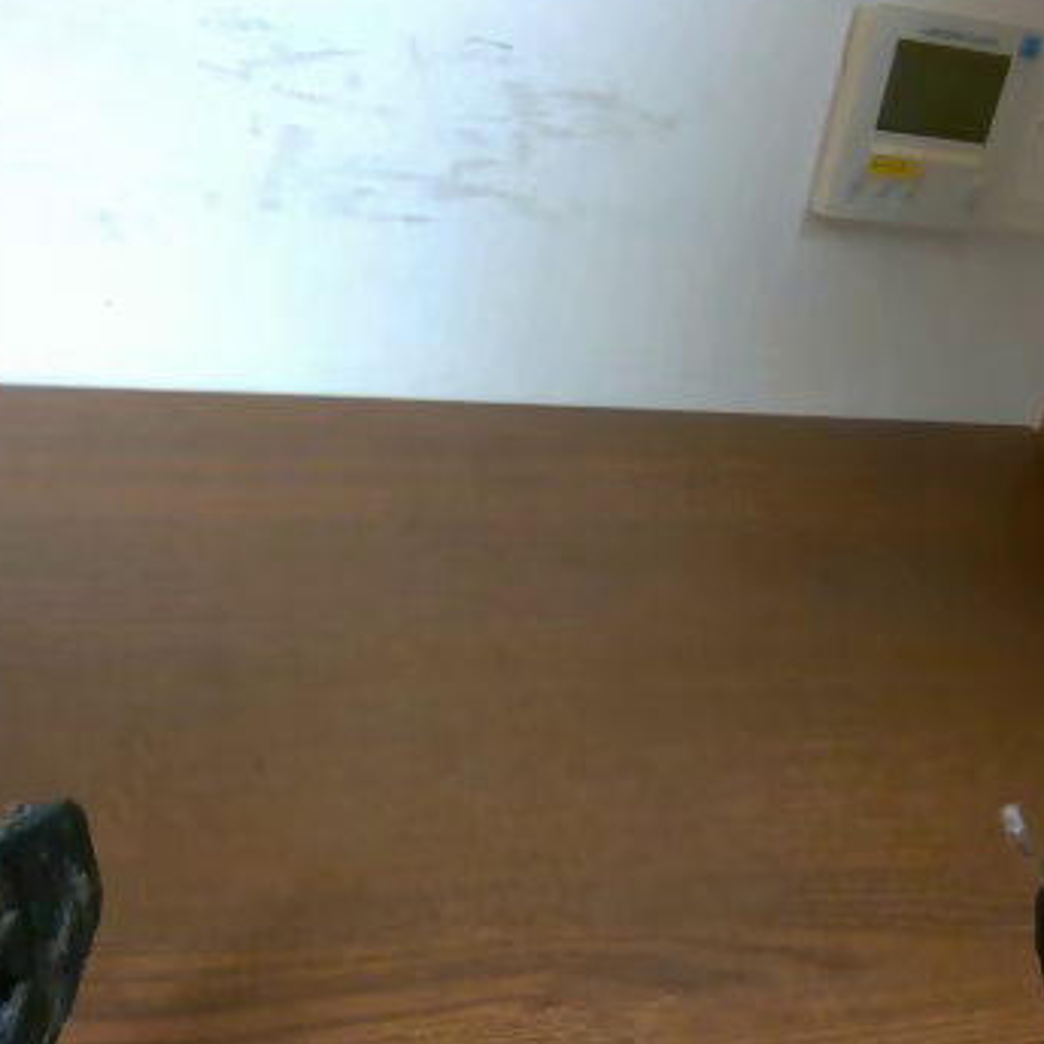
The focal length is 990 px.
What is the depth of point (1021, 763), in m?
0.404
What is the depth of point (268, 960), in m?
0.275
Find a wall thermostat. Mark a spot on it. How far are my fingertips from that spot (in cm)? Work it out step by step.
Where the fingertips would meet: pixel (574, 858), depth: about 9.5 cm
Wall thermostat: pixel (939, 150), depth: about 63.3 cm
Forward = object depth - fingertip depth = 63.3 - 9.5 = 53.8 cm
Right of the fingertips: about 23.4 cm
Down from the fingertips: about -25.9 cm
Total distance = sqrt(forward^2 + right^2 + down^2) = sqrt(53.8^2 + 23.4^2 + (-25.9)^2) = 64.1 cm
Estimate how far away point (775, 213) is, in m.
0.628
